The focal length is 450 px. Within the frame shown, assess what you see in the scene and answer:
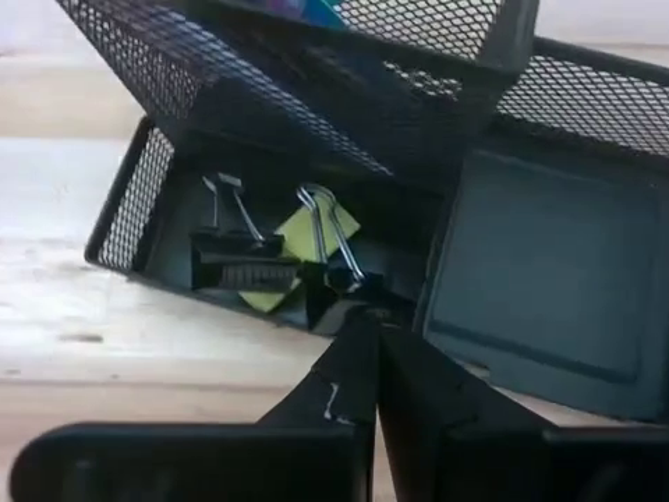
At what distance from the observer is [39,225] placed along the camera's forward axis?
0.180 m

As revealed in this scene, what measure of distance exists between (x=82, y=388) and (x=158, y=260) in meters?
0.054

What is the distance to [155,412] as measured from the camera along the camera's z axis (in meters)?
0.164

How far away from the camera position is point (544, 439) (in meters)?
0.037

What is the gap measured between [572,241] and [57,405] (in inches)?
8.06

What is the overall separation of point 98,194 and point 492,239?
15.9 centimetres

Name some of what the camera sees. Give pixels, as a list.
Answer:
- black mesh organizer [581, 265]

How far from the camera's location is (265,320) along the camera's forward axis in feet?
0.551

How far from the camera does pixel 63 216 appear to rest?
0.181 metres

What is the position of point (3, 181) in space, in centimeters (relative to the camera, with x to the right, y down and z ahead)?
(-13.7, -2.8, 18.5)

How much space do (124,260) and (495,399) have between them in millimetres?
148

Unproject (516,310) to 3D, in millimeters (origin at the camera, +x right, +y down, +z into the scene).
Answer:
(69, 22, 170)

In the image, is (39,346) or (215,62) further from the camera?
(39,346)

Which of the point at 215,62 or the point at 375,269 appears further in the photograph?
the point at 375,269

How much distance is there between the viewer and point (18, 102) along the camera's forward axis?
19.3cm

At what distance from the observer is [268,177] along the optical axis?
0.589 feet

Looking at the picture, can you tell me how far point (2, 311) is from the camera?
17.2 cm
